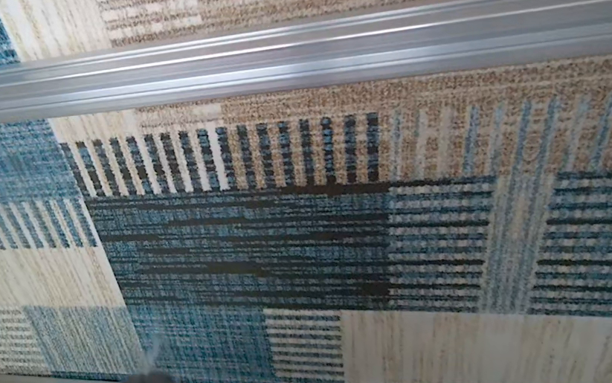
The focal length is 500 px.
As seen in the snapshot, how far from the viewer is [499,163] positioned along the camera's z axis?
15.91 inches

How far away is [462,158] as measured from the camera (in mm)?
401

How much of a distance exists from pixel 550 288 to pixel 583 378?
114 millimetres

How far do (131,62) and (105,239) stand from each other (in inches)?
8.27

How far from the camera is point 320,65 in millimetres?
297

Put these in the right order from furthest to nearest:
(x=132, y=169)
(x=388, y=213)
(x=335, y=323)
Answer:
(x=335, y=323) → (x=388, y=213) → (x=132, y=169)

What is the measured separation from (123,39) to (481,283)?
13.48 inches

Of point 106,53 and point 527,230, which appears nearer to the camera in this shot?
point 106,53

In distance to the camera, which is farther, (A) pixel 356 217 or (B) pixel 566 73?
(A) pixel 356 217

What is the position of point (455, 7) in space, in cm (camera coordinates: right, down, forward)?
(7.5, -9.3, 29.7)

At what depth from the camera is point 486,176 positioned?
411mm

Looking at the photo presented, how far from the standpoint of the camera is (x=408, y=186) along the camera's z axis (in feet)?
1.367

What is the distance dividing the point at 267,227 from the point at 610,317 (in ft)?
0.890

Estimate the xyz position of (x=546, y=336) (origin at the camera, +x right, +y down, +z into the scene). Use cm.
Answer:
(18.6, 10.8, 52.2)

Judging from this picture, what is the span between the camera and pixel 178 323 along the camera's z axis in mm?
529

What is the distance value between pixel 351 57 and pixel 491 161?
151mm

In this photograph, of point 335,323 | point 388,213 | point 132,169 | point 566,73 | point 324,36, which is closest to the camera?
point 324,36

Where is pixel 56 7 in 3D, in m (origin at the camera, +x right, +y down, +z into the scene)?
(-0.162, -0.114, 0.294)

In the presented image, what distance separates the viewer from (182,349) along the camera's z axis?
0.555 m

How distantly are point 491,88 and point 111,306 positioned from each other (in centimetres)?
39.1

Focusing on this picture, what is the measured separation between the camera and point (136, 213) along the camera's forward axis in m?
0.432

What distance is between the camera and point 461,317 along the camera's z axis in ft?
1.673

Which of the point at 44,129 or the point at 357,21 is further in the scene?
the point at 44,129
